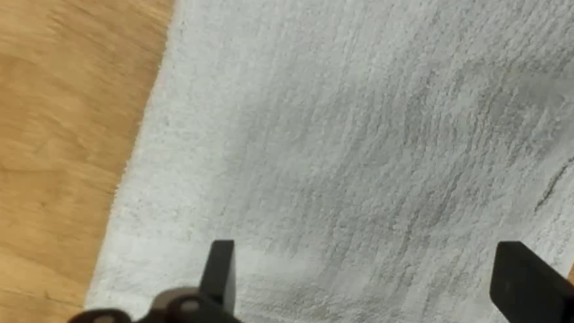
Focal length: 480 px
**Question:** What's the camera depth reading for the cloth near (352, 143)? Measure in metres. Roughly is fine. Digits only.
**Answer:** 0.23

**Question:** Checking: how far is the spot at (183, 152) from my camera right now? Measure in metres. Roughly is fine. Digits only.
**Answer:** 0.22

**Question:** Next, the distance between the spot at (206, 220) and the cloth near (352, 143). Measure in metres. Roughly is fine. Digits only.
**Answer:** 0.08

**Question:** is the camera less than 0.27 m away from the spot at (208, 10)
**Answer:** Yes

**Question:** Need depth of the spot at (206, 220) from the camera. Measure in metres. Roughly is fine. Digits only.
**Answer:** 0.23

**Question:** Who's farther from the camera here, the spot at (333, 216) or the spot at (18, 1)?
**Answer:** spot at (333, 216)

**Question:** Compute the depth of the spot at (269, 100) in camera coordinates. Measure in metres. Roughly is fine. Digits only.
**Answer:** 0.22

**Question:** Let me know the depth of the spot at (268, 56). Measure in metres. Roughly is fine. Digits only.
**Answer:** 0.21

